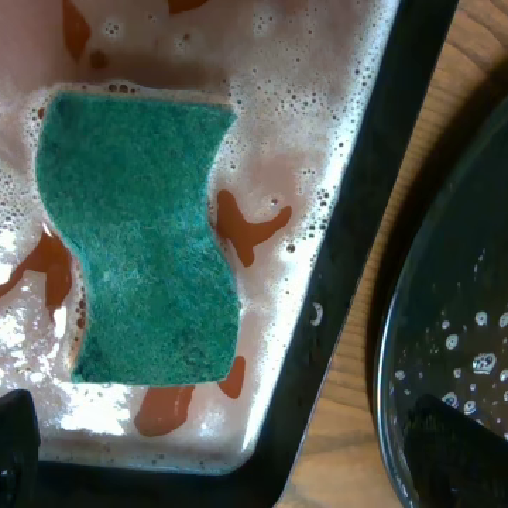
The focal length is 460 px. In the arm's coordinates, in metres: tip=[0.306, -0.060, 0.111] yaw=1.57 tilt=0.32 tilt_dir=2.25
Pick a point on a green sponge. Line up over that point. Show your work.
Green sponge: at (144, 247)
Going straight down, the gripper lands at: (162, 283)
Gap right in the image ≈ -0.007 m
Gap up in the image ≈ 0.014 m
Image right, in the arm's axes = (cos(yaw), sin(yaw)) = (cos(1.57), sin(1.57)) = (0.001, 1.000)
Image up, in the arm's axes = (-sin(yaw), cos(yaw)) = (-1.000, 0.001)
Move = gap right × image right + gap up × image up = -0.007 × (0.001, 1.000) + 0.014 × (-1.000, 0.001) = (-0.014, -0.007) m
Goal = tip + move = (0.306, -0.060) + (-0.014, -0.007) = (0.292, -0.067) m
Length of the move = √((-0.014)² + (-0.007)²) = 0.016 m
Lined up to begin with (within 0.02 m)? 0.016 < 0.02, so yes
